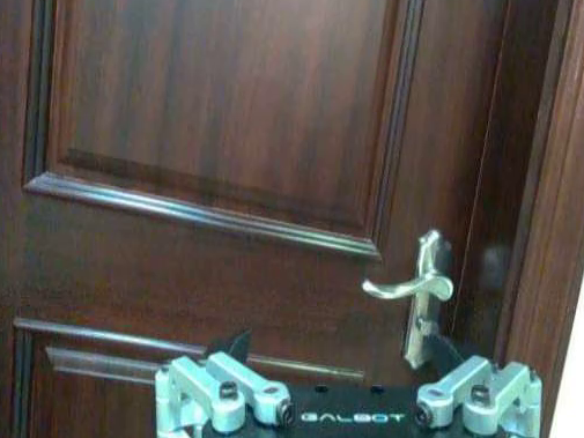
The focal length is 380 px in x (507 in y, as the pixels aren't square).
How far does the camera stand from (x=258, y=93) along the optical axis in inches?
18.18

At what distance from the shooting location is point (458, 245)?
1.614 ft

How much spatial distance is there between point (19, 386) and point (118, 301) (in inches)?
5.55

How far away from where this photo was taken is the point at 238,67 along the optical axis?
0.456 meters

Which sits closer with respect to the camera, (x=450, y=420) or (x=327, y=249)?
(x=450, y=420)

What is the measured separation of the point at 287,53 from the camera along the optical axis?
45.7 centimetres

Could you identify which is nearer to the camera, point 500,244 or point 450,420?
point 450,420

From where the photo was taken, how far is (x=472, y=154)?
48.0 cm

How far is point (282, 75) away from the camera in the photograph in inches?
18.14

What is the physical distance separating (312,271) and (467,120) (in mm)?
252

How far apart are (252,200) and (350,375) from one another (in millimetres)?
228

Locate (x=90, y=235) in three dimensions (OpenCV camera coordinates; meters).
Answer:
(-0.241, 0.014, 0.469)

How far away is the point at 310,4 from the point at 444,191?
9.83 inches

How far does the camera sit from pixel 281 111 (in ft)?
1.532

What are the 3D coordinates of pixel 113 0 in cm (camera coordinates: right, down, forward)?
(-19.8, -18.3, 43.4)

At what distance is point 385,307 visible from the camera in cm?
51.0

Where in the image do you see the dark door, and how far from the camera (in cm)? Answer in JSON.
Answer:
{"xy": [237, 110], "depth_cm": 46.3}
